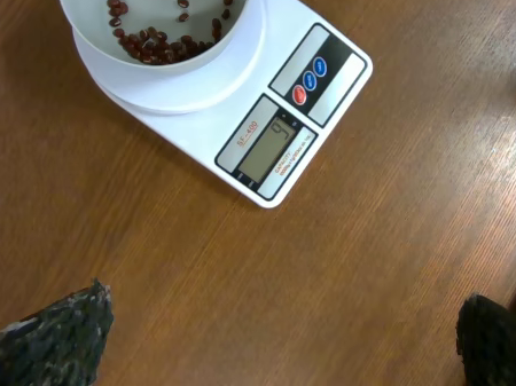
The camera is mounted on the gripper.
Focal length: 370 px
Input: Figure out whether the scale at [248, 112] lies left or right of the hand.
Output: left
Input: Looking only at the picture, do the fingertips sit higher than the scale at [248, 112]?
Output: no
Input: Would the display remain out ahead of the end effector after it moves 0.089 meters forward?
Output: yes
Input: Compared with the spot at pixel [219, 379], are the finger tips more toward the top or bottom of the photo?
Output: top
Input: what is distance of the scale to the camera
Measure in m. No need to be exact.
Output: 0.29 meters
